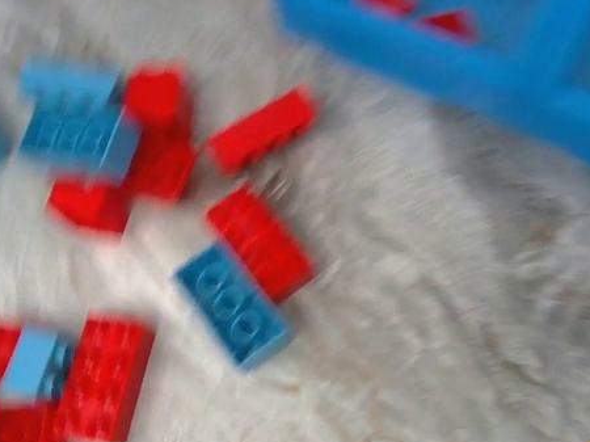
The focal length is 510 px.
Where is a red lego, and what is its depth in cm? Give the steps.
Pixel: (260, 134)
Endpoints: (215, 159), (312, 103)
Apparent size = √((312 - 215)² + (159 - 103)²) = 112 px
True size ≈ 6.4 cm
Depth = focal length · true size / apparent size = 510 · 6.4 / 112 = 29.1 cm
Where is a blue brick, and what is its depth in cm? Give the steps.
Pixel: (248, 324)
Endpoints: (199, 255), (270, 356)
Apparent size = √((270 - 199)² + (356 - 255)²) = 123 px
True size ≈ 6.6 cm
Depth = focal length · true size / apparent size = 510 · 6.6 / 123 = 27.4 cm
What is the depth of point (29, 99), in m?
0.346
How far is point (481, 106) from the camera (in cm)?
28.1
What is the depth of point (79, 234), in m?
0.308
